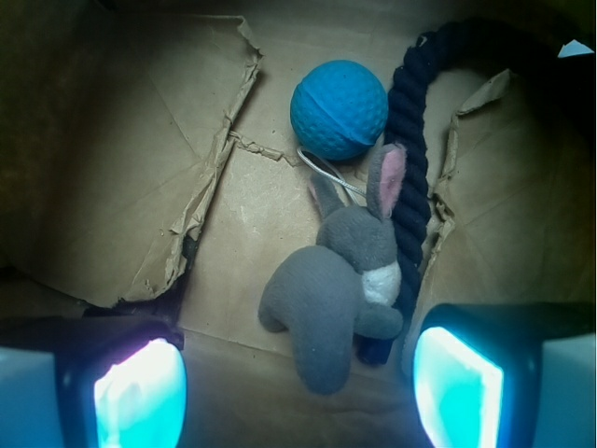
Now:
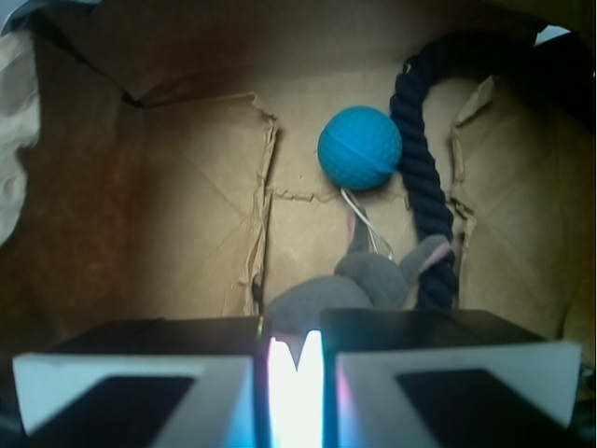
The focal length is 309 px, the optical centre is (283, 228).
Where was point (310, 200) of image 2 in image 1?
[277, 159]
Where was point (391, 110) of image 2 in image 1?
[393, 81]
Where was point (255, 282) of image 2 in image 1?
[189, 234]
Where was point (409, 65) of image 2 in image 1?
[424, 38]
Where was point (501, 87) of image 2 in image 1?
[514, 88]
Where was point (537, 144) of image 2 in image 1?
[537, 160]
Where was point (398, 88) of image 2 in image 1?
[407, 60]
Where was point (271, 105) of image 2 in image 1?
[261, 44]
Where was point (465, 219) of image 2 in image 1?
[443, 221]
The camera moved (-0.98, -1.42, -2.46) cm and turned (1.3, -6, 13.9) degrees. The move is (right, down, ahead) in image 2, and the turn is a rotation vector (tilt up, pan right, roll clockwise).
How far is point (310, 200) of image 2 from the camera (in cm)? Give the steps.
Match in image 1: (277, 159)
Lens distortion: small
With the camera's turn undone = (277, 159) rotated by (-1.3, 6, -13.9) degrees = (294, 166)
Parallax in y = 166 - 200 = -34 px
Pixels from centre = 166 - 228 = -62 px
Depth = (focal length · move down - pixels from centre · move ahead) / parallax = (309 · (-1.42) - (-62) · (-2.46)) / (-34) = (-438.78 - 152.52) / (-34) = -591.3 / (-34) = 17.4 cm
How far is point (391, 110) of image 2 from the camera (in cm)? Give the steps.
Match in image 1: (393, 81)
Lens distortion: small
With the camera's turn undone = (393, 81) rotated by (-1.3, 6, -13.9) degrees = (390, 58)
Parallax in y = 58 - 110 = -52 px
Pixels from centre = 58 - 228 = -170 px
Depth = (focal length · move down - pixels from centre · move ahead) / parallax = (309 · (-1.42) - (-170) · (-2.46)) / (-52) = (-438.78 - 418.2) / (-52) = -856.98 / (-52) = 16.5 cm
